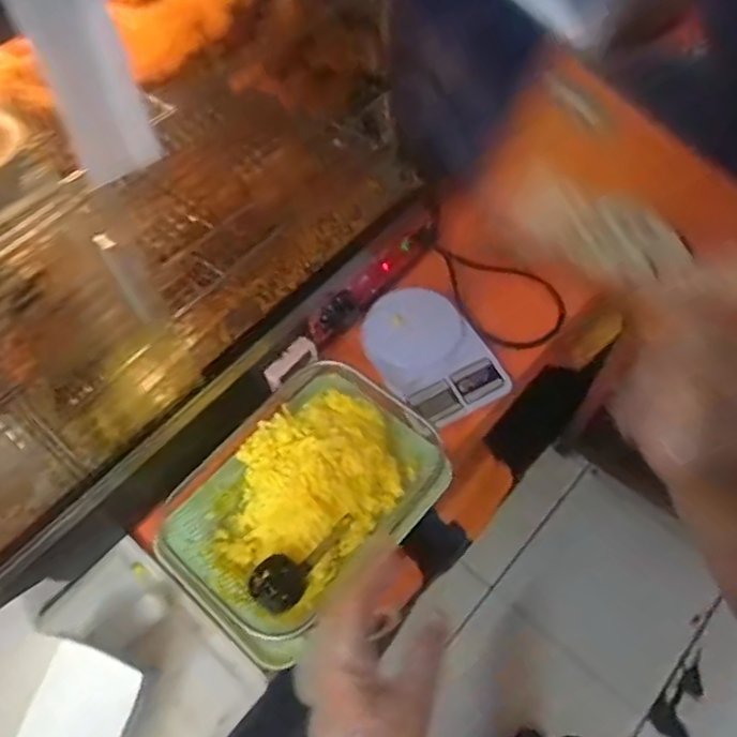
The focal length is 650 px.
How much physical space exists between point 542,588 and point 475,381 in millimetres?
864

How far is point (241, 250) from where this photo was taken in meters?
0.81

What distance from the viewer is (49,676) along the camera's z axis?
0.66 metres

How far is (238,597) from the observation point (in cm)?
69.9

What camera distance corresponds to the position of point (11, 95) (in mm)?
467

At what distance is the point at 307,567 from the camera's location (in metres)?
0.70

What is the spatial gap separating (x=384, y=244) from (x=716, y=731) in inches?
47.98

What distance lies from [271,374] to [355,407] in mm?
108

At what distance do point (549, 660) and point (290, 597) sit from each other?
40.15 inches

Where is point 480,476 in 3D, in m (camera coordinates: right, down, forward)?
(0.256, 0.246, 1.494)

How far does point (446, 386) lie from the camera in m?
0.82

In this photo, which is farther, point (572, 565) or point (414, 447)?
point (572, 565)

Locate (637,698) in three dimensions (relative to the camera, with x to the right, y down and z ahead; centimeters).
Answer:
(57.2, 70.2, 138.8)

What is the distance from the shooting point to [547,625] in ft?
4.84

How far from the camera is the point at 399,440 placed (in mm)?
783

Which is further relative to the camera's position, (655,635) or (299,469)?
(655,635)

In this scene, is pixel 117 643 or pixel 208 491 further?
pixel 208 491

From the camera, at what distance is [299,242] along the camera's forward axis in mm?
797

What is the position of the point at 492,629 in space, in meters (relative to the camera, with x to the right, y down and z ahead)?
(0.283, 0.597, 1.496)

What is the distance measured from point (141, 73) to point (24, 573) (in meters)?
0.47

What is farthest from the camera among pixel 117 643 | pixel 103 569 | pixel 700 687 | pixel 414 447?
pixel 700 687

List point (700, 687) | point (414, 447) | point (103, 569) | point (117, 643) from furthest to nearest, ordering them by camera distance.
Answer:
point (700, 687) → point (414, 447) → point (103, 569) → point (117, 643)

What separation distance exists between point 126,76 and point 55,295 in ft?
1.38
